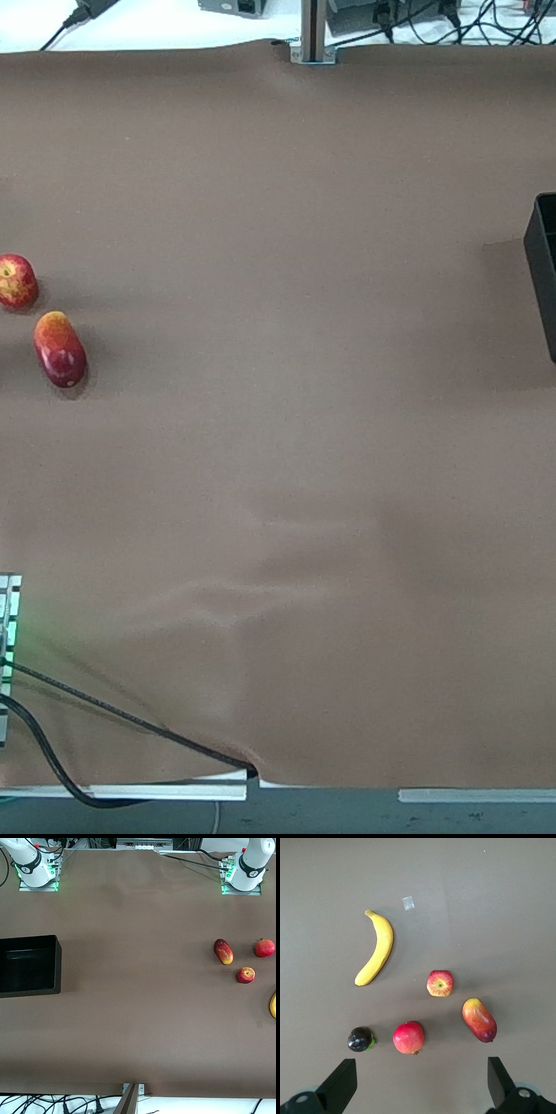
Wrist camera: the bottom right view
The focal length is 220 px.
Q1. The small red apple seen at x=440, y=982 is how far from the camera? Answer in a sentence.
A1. The camera sees the small red apple seen at x=440, y=982 at a depth of 51.5 centimetres.

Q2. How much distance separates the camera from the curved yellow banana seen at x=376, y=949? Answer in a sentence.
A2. The curved yellow banana seen at x=376, y=949 is at a depth of 54.7 centimetres.

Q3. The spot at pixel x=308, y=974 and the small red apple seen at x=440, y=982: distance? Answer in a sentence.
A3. distance from the spot at pixel x=308, y=974 to the small red apple seen at x=440, y=982 is roughly 35.6 centimetres

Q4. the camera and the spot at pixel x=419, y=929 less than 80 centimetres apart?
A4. yes

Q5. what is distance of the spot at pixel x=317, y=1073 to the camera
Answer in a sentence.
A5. In this image, the depth of the spot at pixel x=317, y=1073 is roughly 66.5 centimetres.

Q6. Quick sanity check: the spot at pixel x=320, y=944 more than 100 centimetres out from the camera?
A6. no

